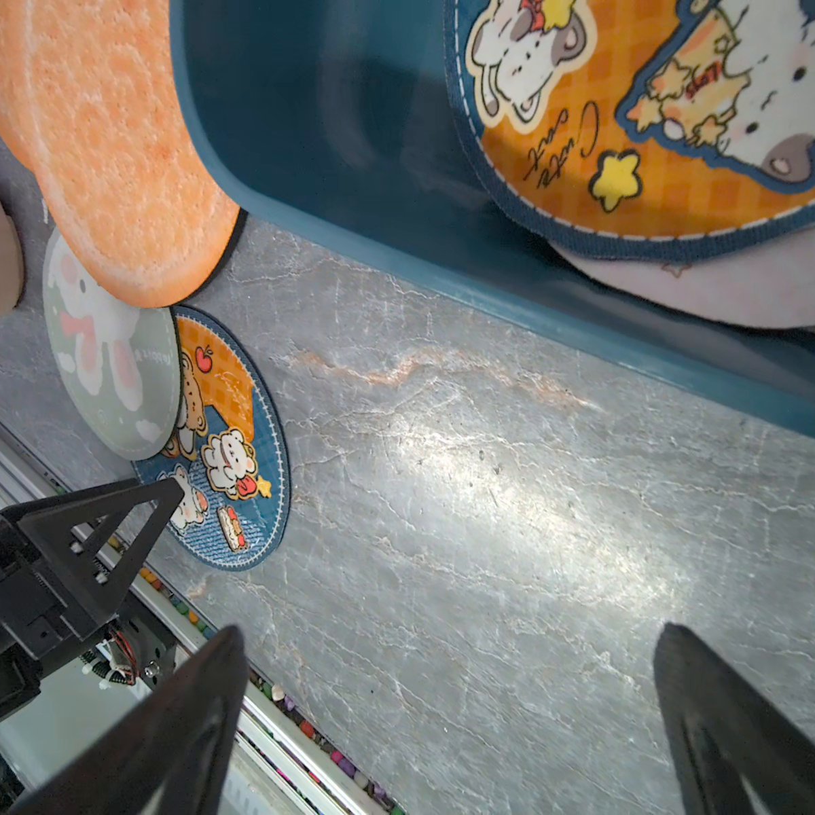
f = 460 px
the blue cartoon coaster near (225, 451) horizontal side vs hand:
left
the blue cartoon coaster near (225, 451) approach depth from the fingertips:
19 centimetres
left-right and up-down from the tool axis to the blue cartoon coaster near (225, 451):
left by 15 centimetres, down by 8 centimetres
